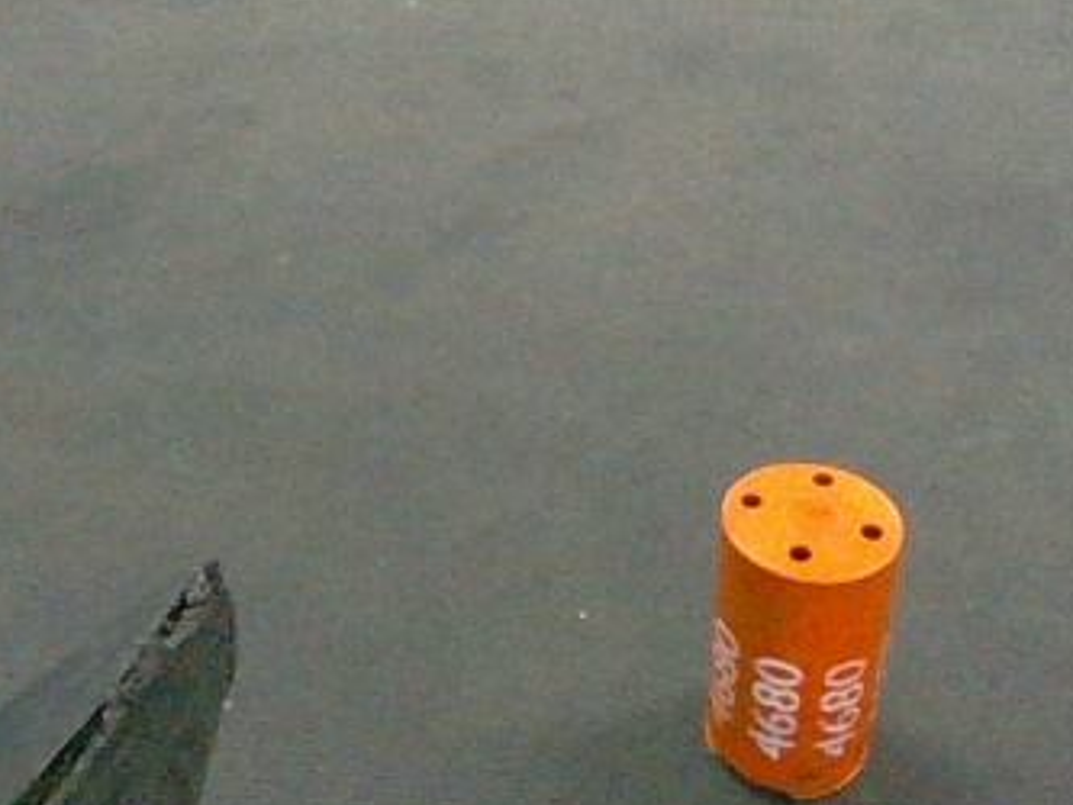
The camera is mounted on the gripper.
Query: Edge to edge, how wide is the single orange cap? Answer in meters.
Result: 0.043 metres
Query: Camera distance of the single orange cap? Answer in meters.
Result: 0.308 metres
Query: Please estimate the real-world length of the single orange cap, taking its longest visible dimension. Answer in meters.
Result: 0.088 metres
